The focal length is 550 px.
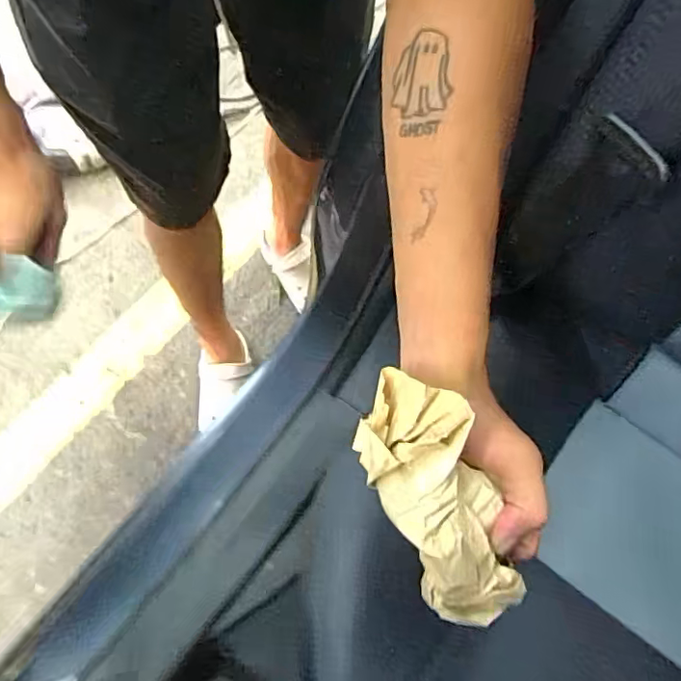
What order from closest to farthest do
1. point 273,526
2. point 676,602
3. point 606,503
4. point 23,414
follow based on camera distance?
point 676,602 < point 606,503 < point 273,526 < point 23,414

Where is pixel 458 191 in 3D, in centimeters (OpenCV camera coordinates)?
(6.5, -8.2, 30.3)

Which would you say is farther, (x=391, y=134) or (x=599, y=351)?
(x=599, y=351)

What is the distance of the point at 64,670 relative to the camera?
1.840ft

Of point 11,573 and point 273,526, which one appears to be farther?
point 11,573

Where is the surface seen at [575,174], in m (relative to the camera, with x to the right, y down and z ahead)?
(0.171, -0.120, 0.402)

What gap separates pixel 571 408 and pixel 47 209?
1.688 ft

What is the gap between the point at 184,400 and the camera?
3.404 feet

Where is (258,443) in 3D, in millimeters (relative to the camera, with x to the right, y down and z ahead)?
(-98, 123, 645)

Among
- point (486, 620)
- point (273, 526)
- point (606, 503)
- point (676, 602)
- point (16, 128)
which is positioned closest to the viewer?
point (486, 620)

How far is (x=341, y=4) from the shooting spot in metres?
0.592

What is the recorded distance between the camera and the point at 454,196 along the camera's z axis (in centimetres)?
30.4

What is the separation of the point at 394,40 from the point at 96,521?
91.4 cm

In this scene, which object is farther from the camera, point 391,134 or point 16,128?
point 16,128

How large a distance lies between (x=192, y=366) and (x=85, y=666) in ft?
1.913

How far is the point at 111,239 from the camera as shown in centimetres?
115.9

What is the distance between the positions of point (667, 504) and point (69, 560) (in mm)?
890

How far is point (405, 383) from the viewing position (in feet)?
0.928

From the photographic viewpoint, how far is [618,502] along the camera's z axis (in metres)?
0.536

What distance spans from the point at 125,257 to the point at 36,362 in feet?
0.901

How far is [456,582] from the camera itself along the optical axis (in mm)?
253

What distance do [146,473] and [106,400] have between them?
0.167 m

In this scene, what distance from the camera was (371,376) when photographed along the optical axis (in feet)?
1.881
